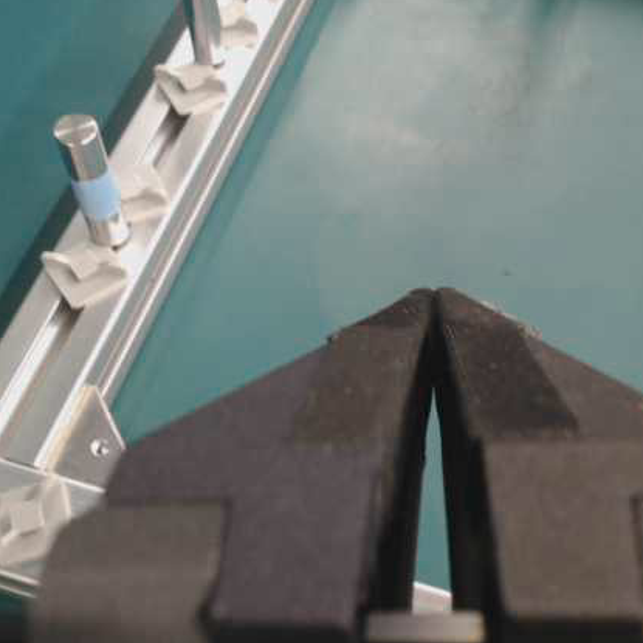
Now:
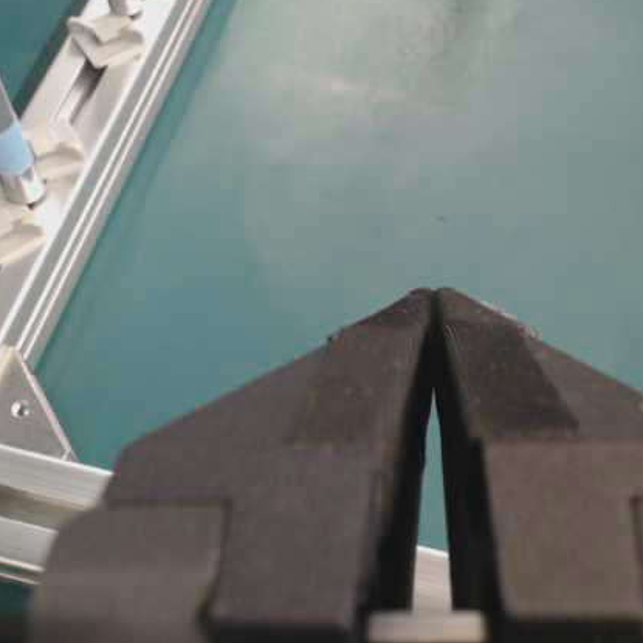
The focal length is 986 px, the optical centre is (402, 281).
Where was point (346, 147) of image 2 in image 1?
[416, 200]
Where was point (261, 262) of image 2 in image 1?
[331, 310]
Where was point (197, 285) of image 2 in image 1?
[269, 330]
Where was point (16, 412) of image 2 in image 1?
[95, 450]
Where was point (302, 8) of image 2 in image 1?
[376, 60]
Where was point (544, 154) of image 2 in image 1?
[610, 213]
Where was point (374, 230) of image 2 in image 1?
[442, 282]
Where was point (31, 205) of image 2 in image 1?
[116, 247]
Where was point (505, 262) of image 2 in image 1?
[570, 320]
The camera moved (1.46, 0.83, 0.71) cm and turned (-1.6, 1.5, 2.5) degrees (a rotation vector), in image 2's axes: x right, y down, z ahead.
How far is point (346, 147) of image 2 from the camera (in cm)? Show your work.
Match in image 1: (416, 200)
Lens distortion: small
With the camera's turn undone = (416, 200) rotated by (1.6, -1.5, -2.5) degrees = (386, 172)
Parallax in x = 386 - 346 = 40 px
Pixels from centre = 386 - 402 = -16 px
Depth = (focal length * move right - pixels from centre * move ahead) / parallax = (986 * 1.46 - (-16) * 0.71) / 40 = (1439.56 - (-11.36)) / 40 = 1450.92 / 40 = 36.3 cm
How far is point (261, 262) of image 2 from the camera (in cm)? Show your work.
Match in image 1: (331, 310)
Lens distortion: small
With the camera's turn undone = (331, 310) rotated by (1.6, -1.5, -2.5) degrees = (306, 286)
Parallax in x = 306 - 261 = 45 px
Pixels from centre = 306 - 402 = -96 px
Depth = (focal length * move right - pixels from centre * move ahead) / parallax = (986 * 1.46 - (-96) * 0.71) / 45 = (1439.56 - (-68.16)) / 45 = 1507.72 / 45 = 33.5 cm
